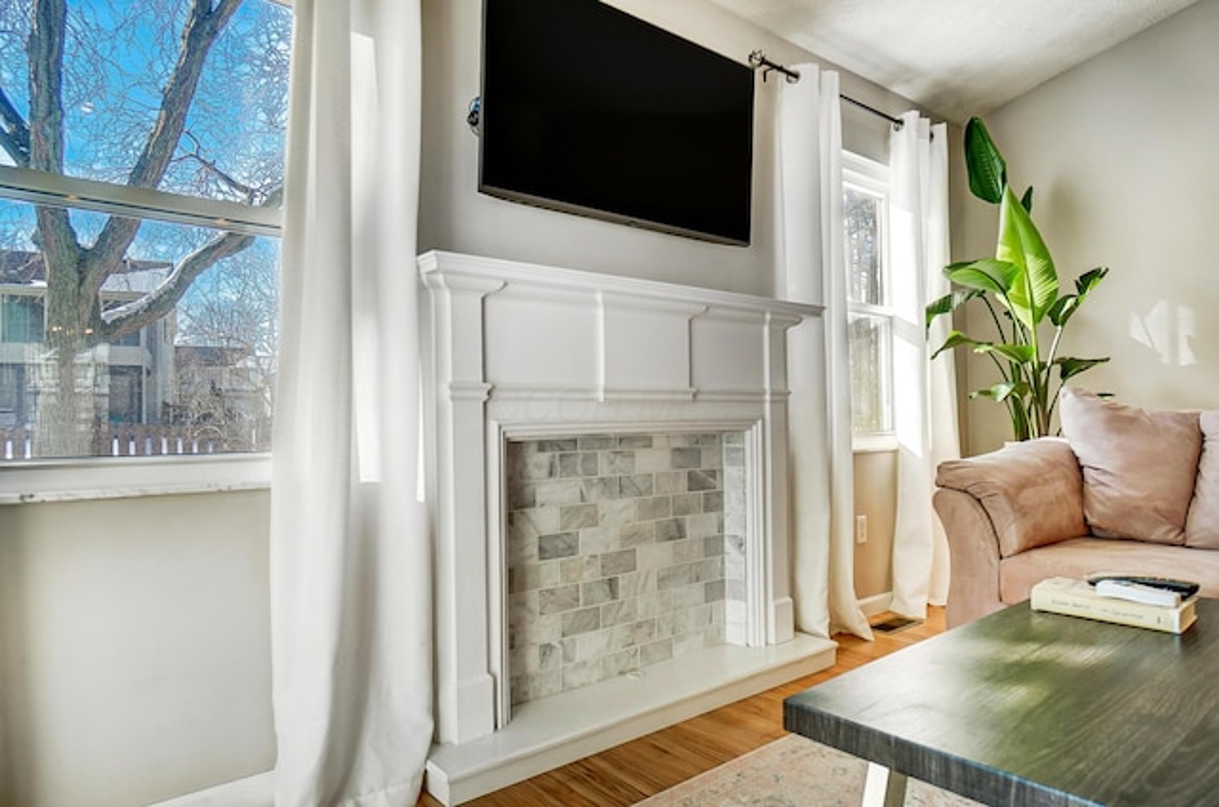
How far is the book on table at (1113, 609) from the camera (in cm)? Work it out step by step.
Edge pixels: (1029, 595), (1196, 616)
Actual span ≈ 35.6 cm
Apparent span = √((1196 - 1029)² + (616 - 595)²) = 168 px
Focal length ≈ 750 px
Depth = focal length × actual span / apparent span = 750 × 35.6 / 168 = 158.9 cm
